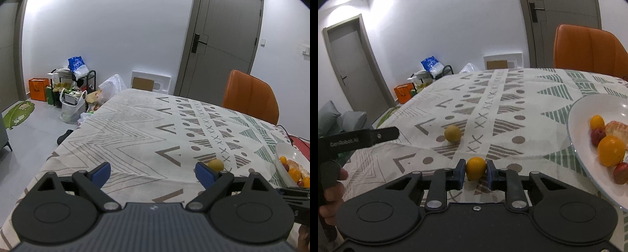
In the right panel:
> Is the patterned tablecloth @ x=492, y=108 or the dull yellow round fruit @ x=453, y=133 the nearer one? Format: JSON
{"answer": "dull yellow round fruit"}
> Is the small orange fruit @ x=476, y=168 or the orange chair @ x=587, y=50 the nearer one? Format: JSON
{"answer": "small orange fruit"}
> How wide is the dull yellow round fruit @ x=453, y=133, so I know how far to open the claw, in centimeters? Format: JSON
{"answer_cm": 3}
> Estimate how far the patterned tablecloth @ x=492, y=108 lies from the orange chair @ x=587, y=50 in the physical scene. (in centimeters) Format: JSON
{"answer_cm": 62}
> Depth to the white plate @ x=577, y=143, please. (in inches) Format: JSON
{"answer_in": 5}
